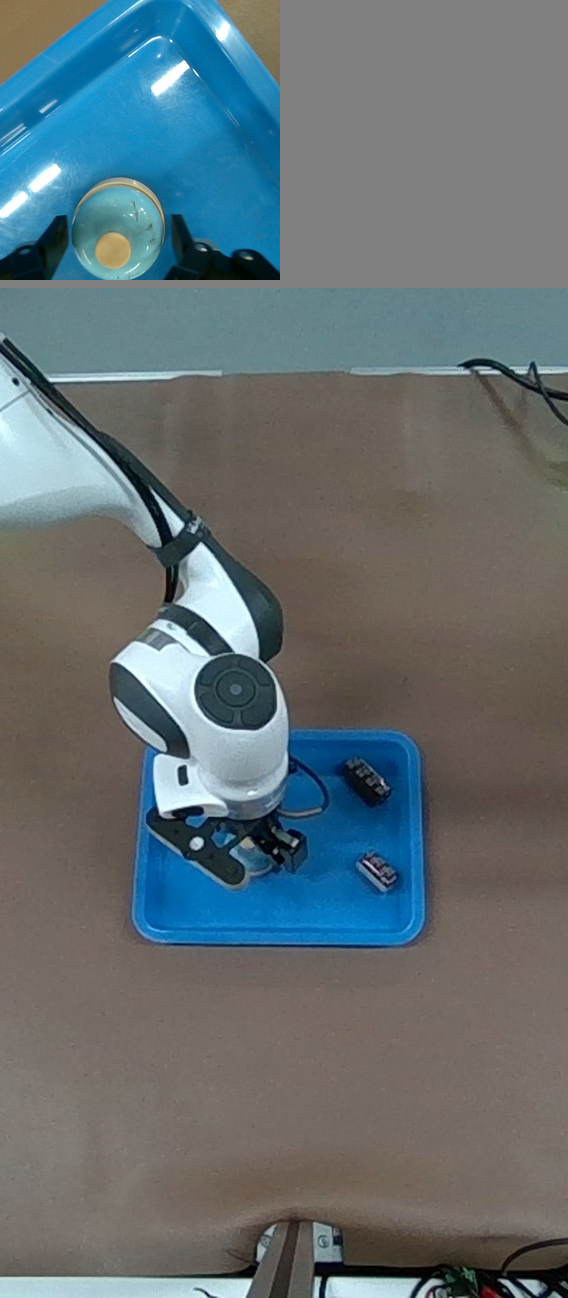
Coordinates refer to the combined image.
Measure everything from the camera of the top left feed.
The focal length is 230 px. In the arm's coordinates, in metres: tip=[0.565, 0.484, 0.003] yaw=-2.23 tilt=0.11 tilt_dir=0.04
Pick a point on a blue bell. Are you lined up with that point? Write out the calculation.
Blue bell: pixel (118, 228)
Where the gripper would land: (118, 223)
Offset right in the picture: about 0.005 m
Offset up in the picture: about 0.010 m (as if seen from straight overhead; perspective puts the point's pixel below the landing spot)
Picture right, in the arm's axes = (cos(yaw), sin(yaw)) = (cos(-2.23), sin(-2.23)) = (-0.612, -0.790)
Picture up, in the arm's axes = (-sin(yaw), cos(yaw)) = (0.790, -0.612)
Move = offset right * picture right + offset up * picture up = 0.005 * (-0.612, -0.790) + 0.010 * (0.790, -0.612) = (0.005, -0.010) m
New position = tip + move = (0.565, 0.484) + (0.005, -0.010) = (0.570, 0.474) m
Distance to move = sqrt(0.005^2 + (-0.010)^2) = 0.011 m
Lined up (within 0.02 m)? 0.011 < 0.02, so yes
